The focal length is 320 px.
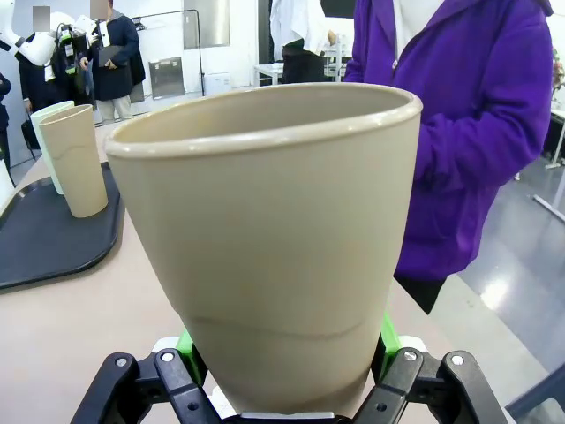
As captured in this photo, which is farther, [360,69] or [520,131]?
[360,69]

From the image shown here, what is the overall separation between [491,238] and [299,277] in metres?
2.298

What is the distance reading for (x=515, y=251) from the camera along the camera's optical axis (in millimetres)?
1756

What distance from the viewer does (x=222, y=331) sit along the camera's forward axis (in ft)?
0.262

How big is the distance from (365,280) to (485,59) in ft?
1.636

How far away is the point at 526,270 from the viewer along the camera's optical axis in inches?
62.57

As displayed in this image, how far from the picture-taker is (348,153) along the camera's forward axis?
0.185 ft

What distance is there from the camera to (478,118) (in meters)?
0.442

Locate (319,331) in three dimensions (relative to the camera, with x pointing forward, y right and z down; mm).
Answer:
(78, 8, 28)

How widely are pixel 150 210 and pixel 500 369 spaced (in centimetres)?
153.5

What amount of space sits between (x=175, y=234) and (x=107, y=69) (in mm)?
3145

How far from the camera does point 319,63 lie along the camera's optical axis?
204.6cm

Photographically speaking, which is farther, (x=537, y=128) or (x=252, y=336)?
(x=537, y=128)

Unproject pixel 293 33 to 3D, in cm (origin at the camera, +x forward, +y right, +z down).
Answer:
(193.7, 4.6, -128.2)

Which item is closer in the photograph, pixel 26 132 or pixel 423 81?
pixel 423 81

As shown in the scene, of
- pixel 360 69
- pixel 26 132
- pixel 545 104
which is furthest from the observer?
pixel 26 132

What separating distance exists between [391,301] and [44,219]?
1.700 ft

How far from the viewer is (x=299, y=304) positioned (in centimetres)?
7.1

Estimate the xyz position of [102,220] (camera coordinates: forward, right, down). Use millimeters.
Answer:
(411, -266, 0)

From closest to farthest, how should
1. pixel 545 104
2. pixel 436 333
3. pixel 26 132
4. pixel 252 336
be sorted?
pixel 252 336 < pixel 436 333 < pixel 545 104 < pixel 26 132

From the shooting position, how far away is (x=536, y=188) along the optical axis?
2534mm

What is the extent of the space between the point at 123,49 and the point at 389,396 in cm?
309.4

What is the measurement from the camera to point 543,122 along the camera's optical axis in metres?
0.360
